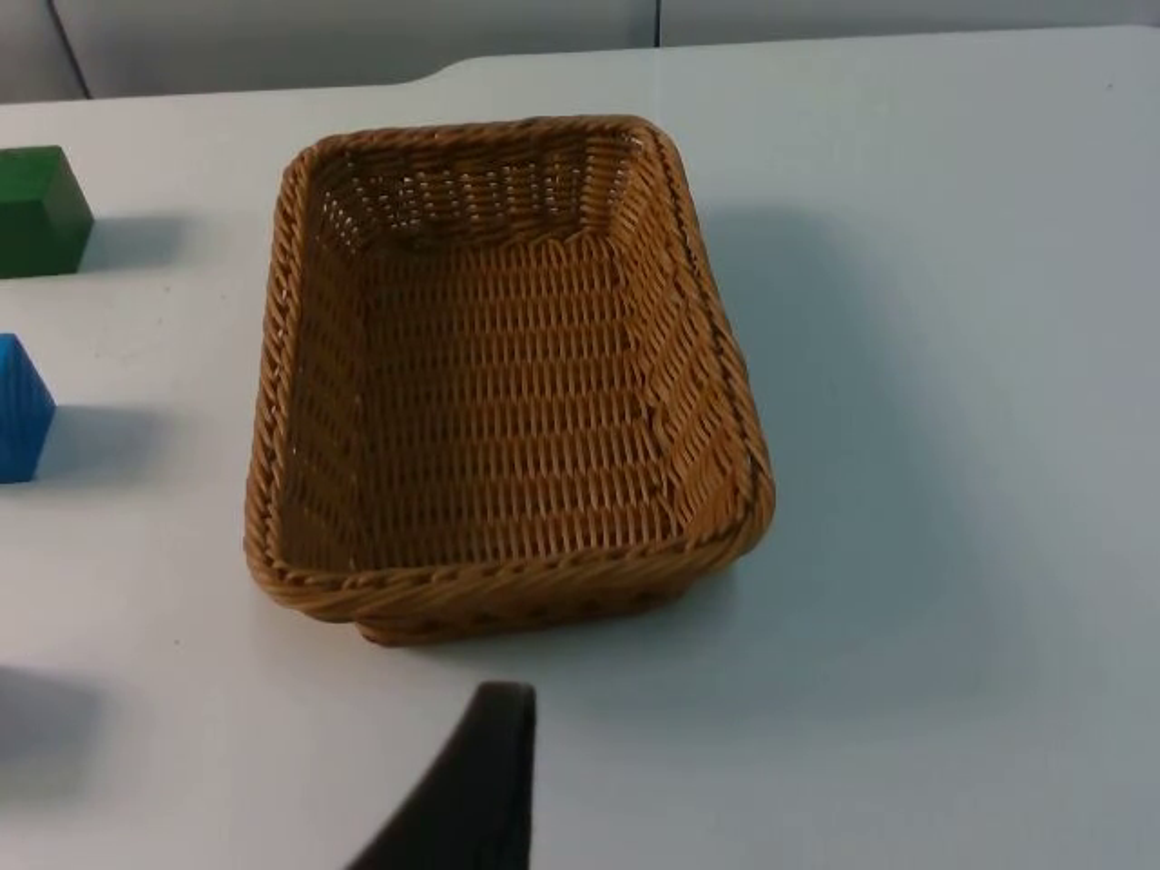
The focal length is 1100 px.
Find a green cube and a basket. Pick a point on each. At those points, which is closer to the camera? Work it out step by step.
Green cube: pixel (40, 207), depth ≈ 57.8 cm
Basket: pixel (299, 417), depth ≈ 45.1 cm
Depths: 45.1 < 57.8
Answer: basket
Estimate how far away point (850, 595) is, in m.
0.457
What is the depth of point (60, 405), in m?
0.543
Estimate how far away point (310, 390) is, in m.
0.474
